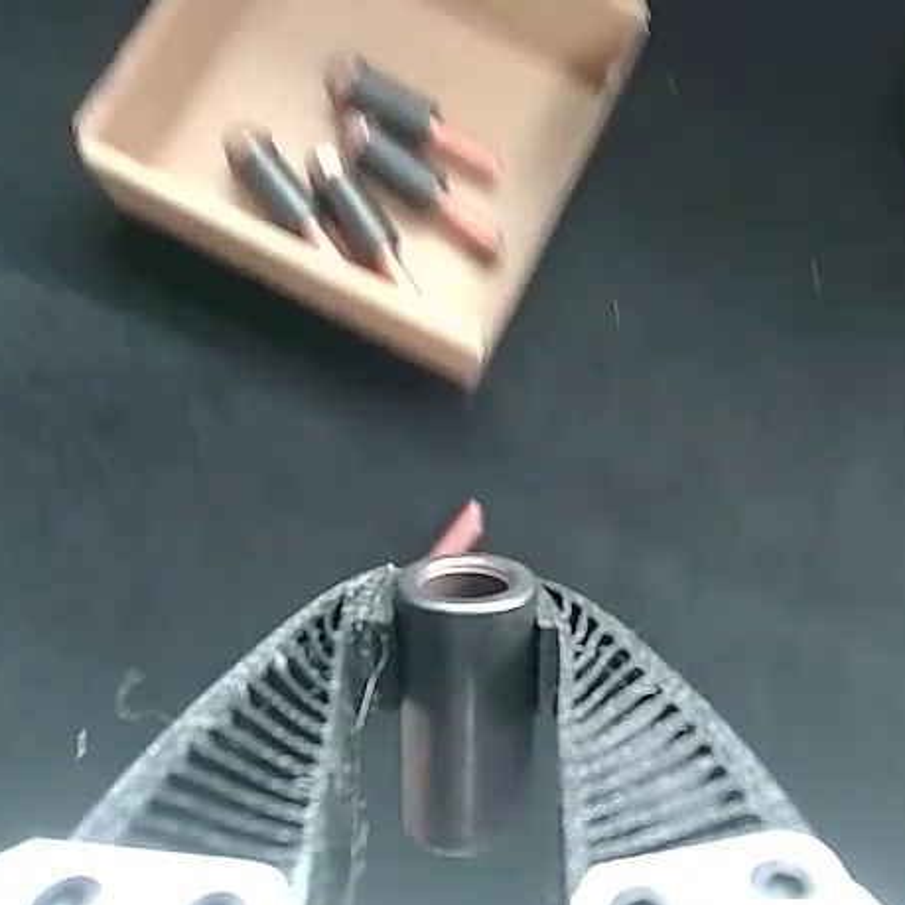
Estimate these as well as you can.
The estimated depth of the dark sleeve near (458, 712) from the camera is 5 inches.
